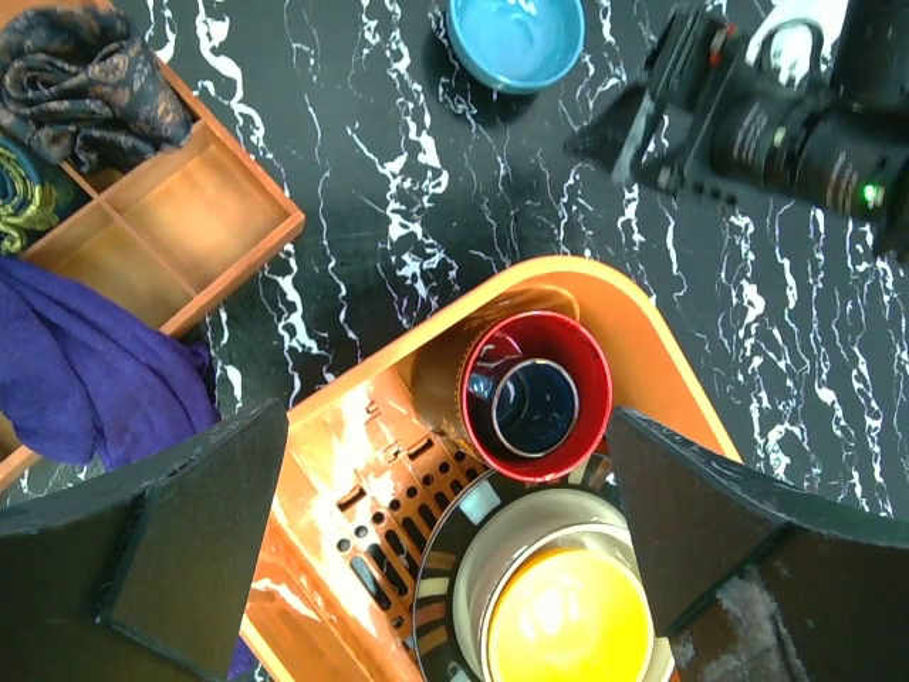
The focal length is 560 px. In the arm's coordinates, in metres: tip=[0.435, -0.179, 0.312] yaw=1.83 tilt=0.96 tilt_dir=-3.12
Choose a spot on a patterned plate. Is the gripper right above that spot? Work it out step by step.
Patterned plate: at (441, 657)
Going straight down, the gripper lands at: (329, 390)
Gap right in the picture ≈ 0.074 m
Gap up in the picture ≈ -0.184 m
Picture right, in the arm's axes = (cos(yaw), sin(yaw)) = (cos(1.83), sin(1.83)) = (-0.256, 0.967)
Picture up, in the arm's axes = (-sin(yaw), cos(yaw)) = (-0.967, -0.256)
Move = gap right × picture right + gap up × picture up = 0.074 × (-0.256, 0.967) + (-0.184) × (-0.967, -0.256) = (0.159, 0.119) m
Target = tip + move = (0.435, -0.179) + (0.159, 0.119) = (0.594, -0.060) m
Length of the move = √(0.159² + 0.119²) = 0.199 m
Lined up (within 0.02 m)? 0.199 ≥ 0.02, so no
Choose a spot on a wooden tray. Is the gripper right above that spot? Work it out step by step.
Wooden tray: at (172, 233)
Going straight down, the gripper lands at: (329, 390)
Gap right in the picture ≈ -0.114 m
Gap up in the picture ≈ 0.111 m
Picture right, in the arm's axes = (cos(yaw), sin(yaw)) = (cos(1.83), sin(1.83)) = (-0.256, 0.967)
Picture up, in the arm's axes = (-sin(yaw), cos(yaw)) = (-0.967, -0.256)
Move = gap right × picture right + gap up × picture up = -0.114 × (-0.256, 0.967) + 0.111 × (-0.967, -0.256) = (-0.078, -0.139) m
Target = tip + move = (0.435, -0.179) + (-0.078, -0.139) = (0.357, -0.318) m
Length of the move = √((-0.078)² + (-0.139)²) = 0.159 m
Lined up (within 0.02 m)? 0.159 ≥ 0.02, so no
